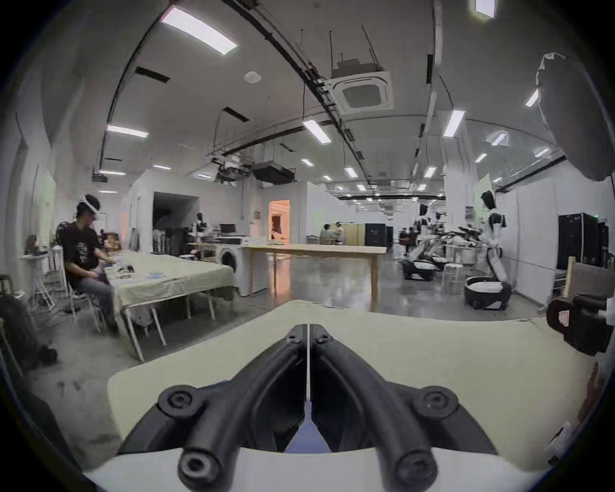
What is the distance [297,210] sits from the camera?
738.7 cm

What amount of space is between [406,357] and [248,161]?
8406 millimetres

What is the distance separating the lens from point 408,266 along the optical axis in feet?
10.74

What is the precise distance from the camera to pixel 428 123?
11.919ft

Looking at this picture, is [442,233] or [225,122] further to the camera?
[225,122]

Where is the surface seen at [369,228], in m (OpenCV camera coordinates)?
(2.795, -0.802, 7.884)

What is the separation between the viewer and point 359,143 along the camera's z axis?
23.370 ft

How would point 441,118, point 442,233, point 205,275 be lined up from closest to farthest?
1. point 205,275
2. point 442,233
3. point 441,118

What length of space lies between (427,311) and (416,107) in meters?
6.10

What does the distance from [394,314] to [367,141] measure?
7.47 metres

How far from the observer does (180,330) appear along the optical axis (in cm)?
136.6

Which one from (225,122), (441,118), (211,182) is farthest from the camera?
(211,182)

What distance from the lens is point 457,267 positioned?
2.33 metres

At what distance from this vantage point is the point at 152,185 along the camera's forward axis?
4.52 meters

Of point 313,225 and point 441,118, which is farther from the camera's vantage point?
point 313,225

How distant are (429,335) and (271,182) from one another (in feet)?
25.27

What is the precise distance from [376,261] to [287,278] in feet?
7.86

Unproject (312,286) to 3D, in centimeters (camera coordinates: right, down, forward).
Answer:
(7.9, 72.4, 322.5)

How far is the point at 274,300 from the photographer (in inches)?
95.66

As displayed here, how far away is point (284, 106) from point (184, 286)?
20.106ft

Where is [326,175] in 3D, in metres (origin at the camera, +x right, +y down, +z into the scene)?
(0.966, -3.743, 9.024)

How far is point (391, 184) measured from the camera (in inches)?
312.29

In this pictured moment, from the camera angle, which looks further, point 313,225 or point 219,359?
point 313,225
